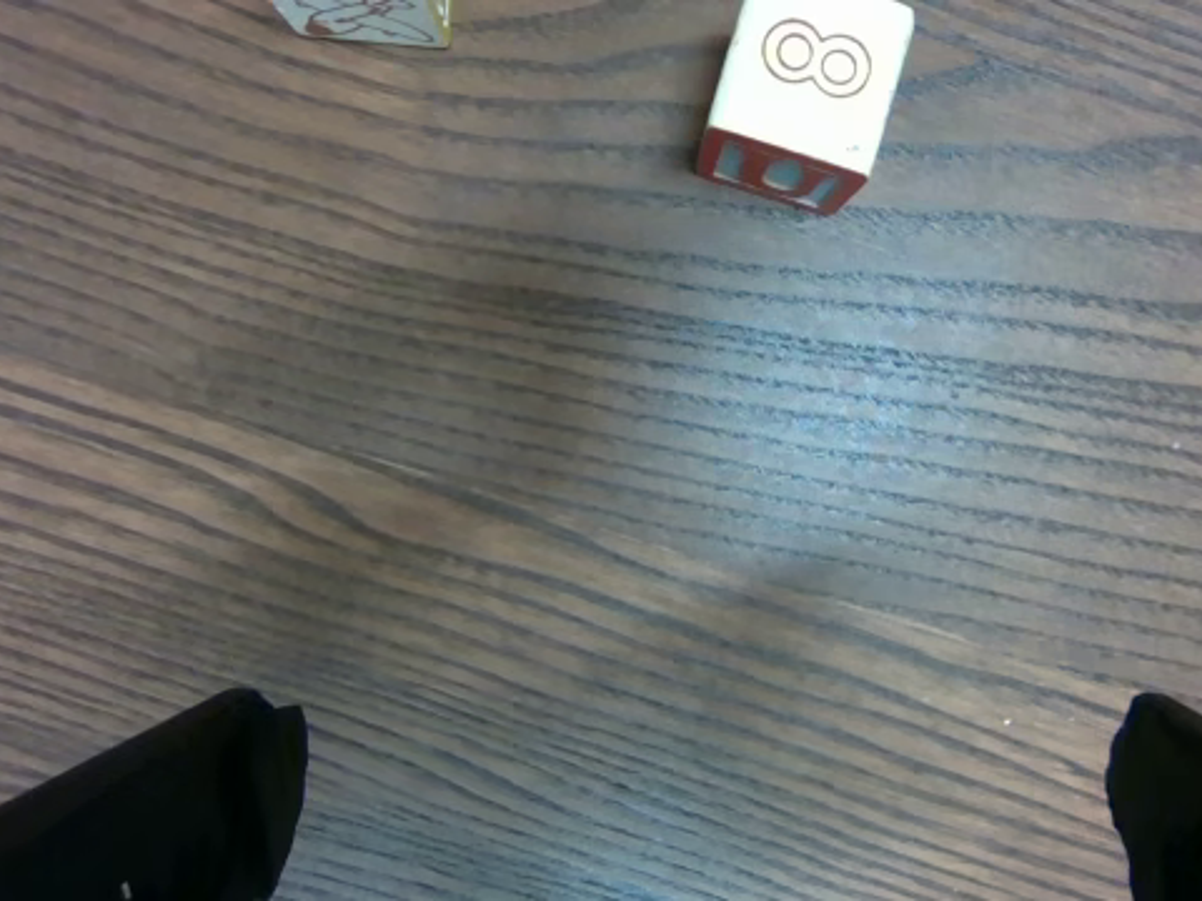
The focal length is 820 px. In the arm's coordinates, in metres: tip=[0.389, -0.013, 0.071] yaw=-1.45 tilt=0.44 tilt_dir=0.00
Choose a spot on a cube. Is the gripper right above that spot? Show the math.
Cube: at (815, 61)
Going straight down, the gripper lands at: (649, 606)
Offset right in the image ≈ 0.026 m
Offset up in the image ≈ 0.102 m
Image right, in the arm's axes = (cos(yaw), sin(yaw)) = (cos(-1.45), sin(-1.45)) = (0.121, -0.993)
Image up, in the arm's axes = (-sin(yaw), cos(yaw)) = (0.993, 0.121)
Move = offset right × image right + offset up × image up = 0.026 × (0.121, -0.993) + 0.102 × (0.993, 0.121) = (0.104, -0.013) m
Target = tip + move = (0.389, -0.013) + (0.104, -0.013) = (0.493, -0.026) m
Length of the move = √(0.104² + (-0.013)²) = 0.105 m
Lined up (within 0.02 m)? 0.105 ≥ 0.02, so no
